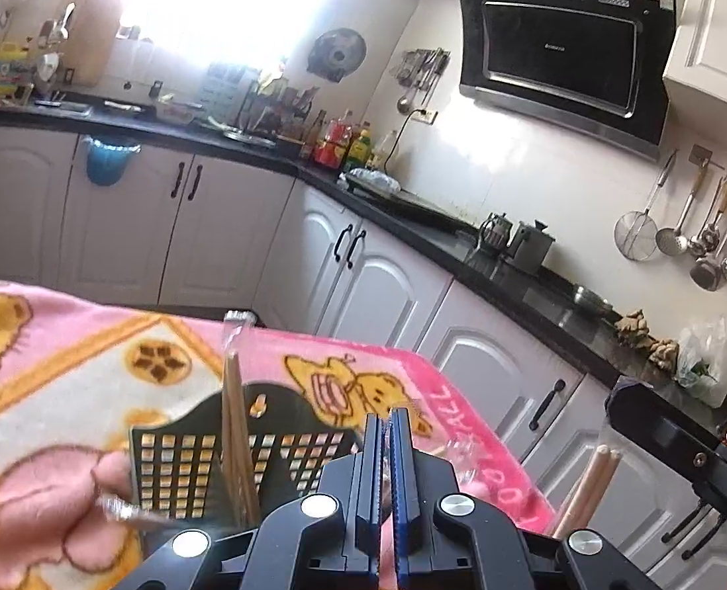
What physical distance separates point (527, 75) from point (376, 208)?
0.822 m

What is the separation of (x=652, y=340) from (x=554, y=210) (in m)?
0.574

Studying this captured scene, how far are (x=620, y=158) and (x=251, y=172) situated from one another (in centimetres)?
128.8

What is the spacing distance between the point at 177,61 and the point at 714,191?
6.914ft

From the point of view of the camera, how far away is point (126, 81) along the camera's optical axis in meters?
1.369

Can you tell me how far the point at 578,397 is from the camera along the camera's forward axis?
711mm

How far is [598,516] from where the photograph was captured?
0.630 metres

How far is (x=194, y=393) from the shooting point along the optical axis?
0.445 metres

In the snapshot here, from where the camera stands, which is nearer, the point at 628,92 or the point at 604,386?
the point at 604,386

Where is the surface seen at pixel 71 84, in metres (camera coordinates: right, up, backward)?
(-1.190, 0.892, -1.183)

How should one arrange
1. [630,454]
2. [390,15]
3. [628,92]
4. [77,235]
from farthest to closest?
[390,15], [77,235], [628,92], [630,454]

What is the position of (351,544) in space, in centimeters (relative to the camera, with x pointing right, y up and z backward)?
(-0.3, -4.8, -6.8)

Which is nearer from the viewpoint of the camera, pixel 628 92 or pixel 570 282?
pixel 628 92

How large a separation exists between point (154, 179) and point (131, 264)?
0.320 meters

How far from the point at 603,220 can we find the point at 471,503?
1.393 meters

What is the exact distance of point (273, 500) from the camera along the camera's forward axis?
0.266 meters

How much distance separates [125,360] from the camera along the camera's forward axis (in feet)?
1.440

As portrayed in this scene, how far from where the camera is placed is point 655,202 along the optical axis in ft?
3.438

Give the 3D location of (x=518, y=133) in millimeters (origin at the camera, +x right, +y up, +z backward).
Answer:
(601, 651, -1451)

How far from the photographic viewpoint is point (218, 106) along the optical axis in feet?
5.434

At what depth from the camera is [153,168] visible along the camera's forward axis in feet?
3.827

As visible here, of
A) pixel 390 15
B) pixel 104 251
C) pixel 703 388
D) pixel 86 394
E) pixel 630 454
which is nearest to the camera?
pixel 86 394

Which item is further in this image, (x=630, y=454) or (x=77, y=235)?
(x=77, y=235)
